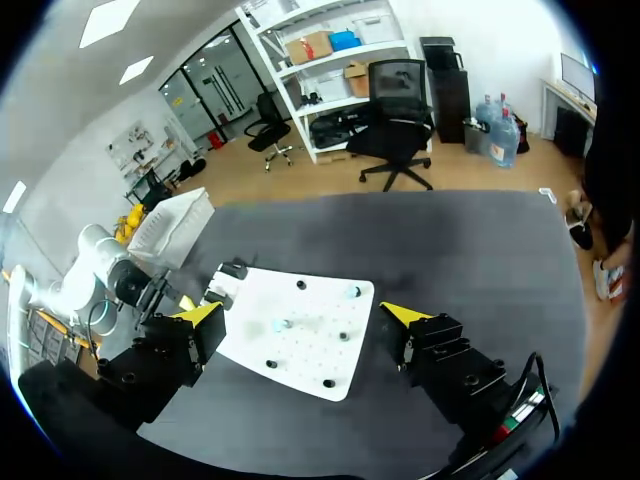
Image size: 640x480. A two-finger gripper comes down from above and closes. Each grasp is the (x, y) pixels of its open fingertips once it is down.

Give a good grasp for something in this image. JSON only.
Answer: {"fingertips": [[230, 283], [242, 262]]}

